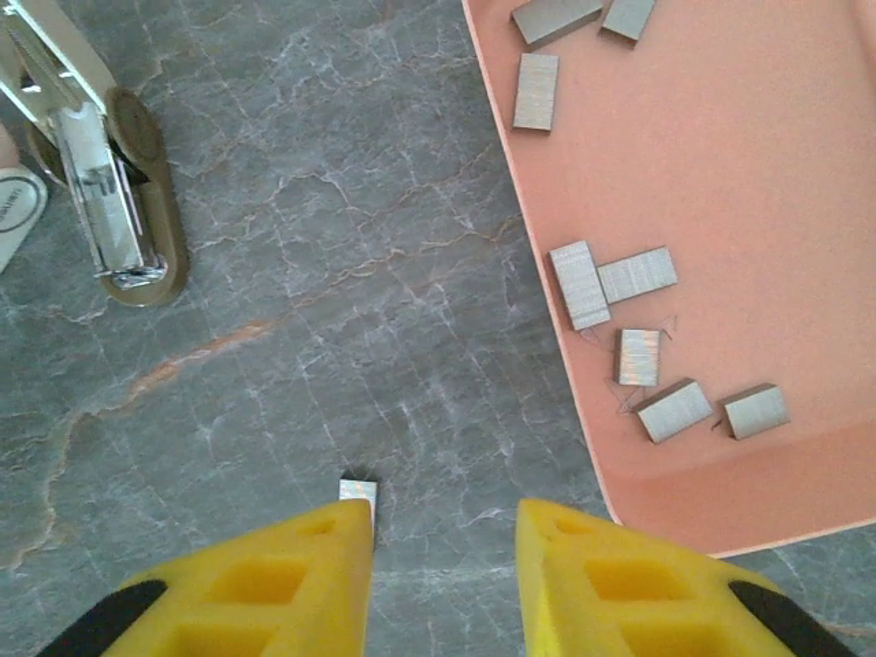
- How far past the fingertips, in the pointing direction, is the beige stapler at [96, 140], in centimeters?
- Around 9.9 centimeters.
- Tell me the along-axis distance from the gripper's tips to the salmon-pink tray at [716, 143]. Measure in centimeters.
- Around 11.1 centimeters.
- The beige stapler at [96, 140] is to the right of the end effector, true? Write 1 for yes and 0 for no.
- 0
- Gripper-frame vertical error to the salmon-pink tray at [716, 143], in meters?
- Up 0.050 meters.
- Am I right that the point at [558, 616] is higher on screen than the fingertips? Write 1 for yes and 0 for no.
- 0.
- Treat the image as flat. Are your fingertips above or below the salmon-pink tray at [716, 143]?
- Below.
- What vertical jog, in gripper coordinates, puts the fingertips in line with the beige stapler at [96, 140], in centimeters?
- Up 5.2 centimeters.
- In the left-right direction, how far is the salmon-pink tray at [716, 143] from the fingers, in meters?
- Right 0.088 meters.
